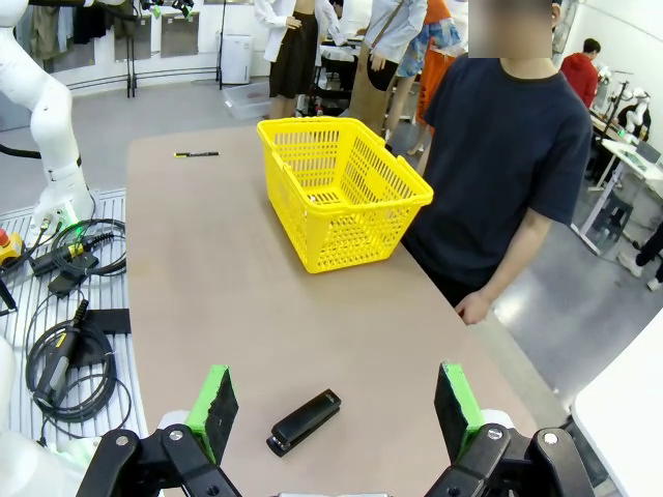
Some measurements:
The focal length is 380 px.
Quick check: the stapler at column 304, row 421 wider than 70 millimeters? no
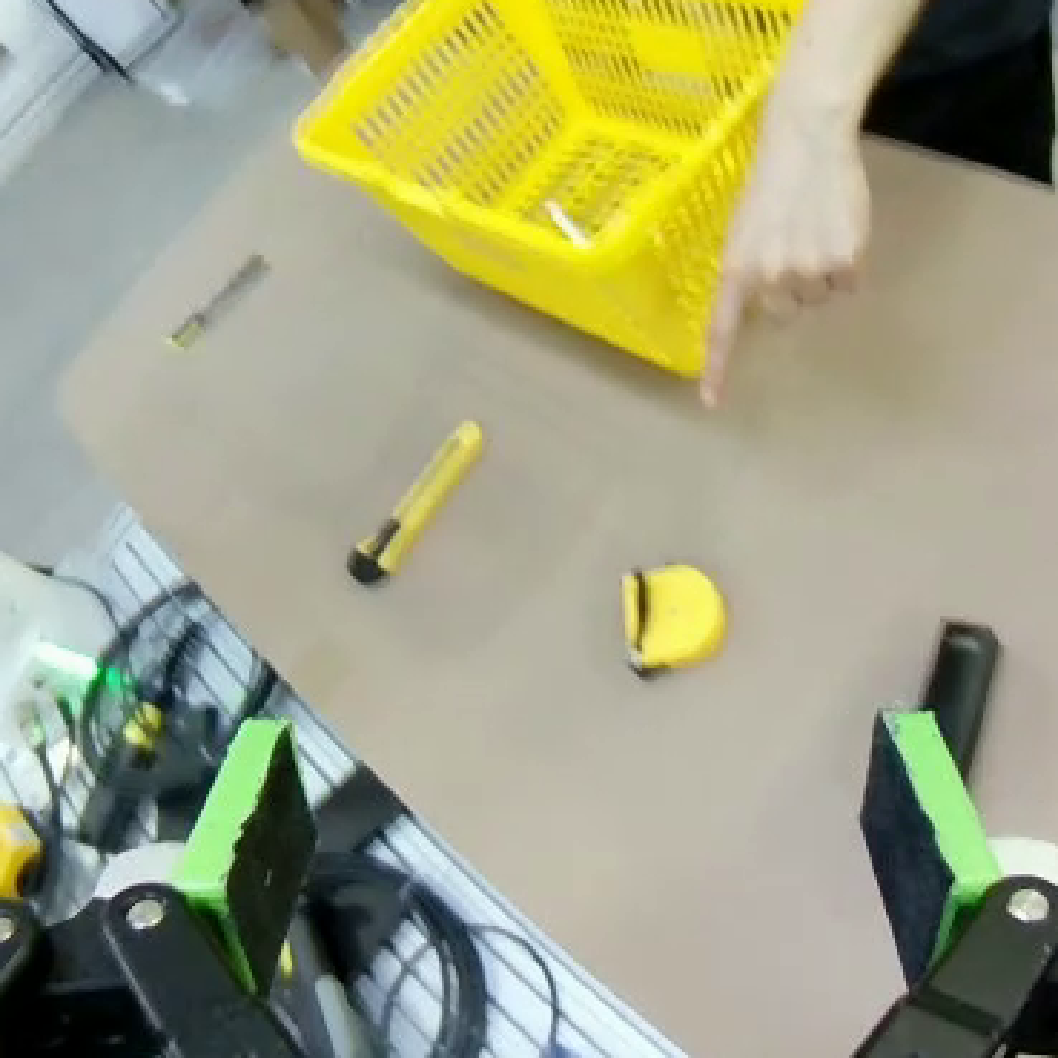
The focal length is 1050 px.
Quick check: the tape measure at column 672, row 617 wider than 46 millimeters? yes
